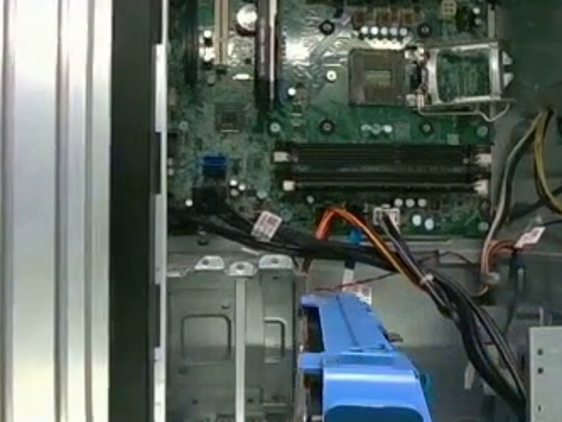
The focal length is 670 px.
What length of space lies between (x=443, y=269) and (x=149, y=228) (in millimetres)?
256

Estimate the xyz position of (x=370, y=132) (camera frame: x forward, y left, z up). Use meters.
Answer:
(0.498, -0.067, 0.059)

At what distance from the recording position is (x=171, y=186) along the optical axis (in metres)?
0.487

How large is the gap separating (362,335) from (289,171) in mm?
332

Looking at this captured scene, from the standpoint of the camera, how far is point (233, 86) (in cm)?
49.4

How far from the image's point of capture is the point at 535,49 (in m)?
0.437

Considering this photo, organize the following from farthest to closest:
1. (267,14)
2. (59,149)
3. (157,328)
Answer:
(59,149)
(267,14)
(157,328)

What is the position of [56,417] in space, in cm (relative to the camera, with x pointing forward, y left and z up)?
(49.7, 16.4, -15.2)

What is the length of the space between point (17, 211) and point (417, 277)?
0.295 m

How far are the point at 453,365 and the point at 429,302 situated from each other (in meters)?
0.051

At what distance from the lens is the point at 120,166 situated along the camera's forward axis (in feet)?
1.093

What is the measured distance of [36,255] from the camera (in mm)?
502

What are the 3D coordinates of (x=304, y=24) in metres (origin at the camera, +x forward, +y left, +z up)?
(0.500, -0.018, 0.139)

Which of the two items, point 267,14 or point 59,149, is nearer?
point 267,14

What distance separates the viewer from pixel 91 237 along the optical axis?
0.504m

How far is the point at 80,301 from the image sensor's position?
19.71 inches

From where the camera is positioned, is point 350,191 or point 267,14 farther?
point 350,191

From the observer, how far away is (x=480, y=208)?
496mm

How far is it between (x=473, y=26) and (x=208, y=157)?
224 mm

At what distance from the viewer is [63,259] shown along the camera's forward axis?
50.5cm

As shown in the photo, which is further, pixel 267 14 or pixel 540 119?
pixel 540 119

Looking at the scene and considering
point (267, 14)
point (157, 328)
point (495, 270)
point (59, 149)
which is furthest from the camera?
point (59, 149)
